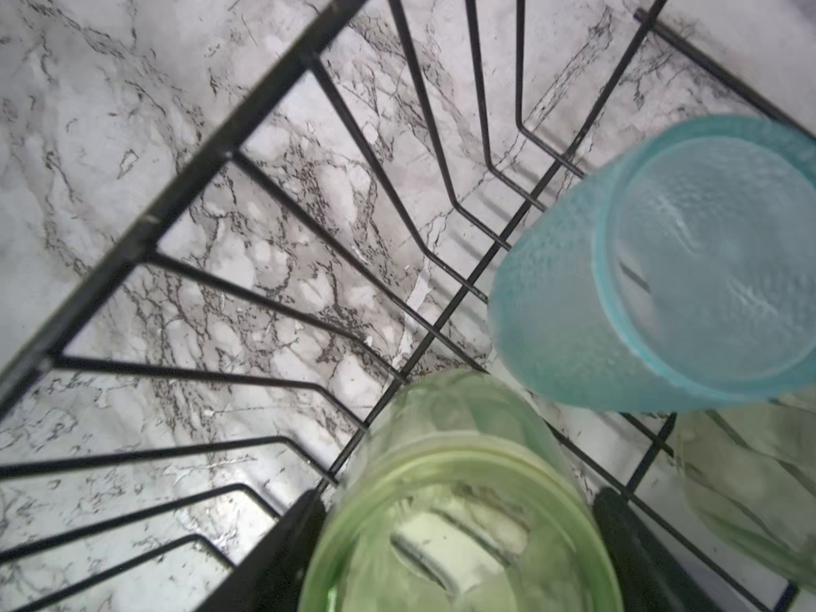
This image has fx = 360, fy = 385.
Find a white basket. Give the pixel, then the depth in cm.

No white basket in view, so I can't say.

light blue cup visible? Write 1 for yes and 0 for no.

1

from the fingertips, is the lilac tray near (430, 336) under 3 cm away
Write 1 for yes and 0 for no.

I don't see a lilac tray.

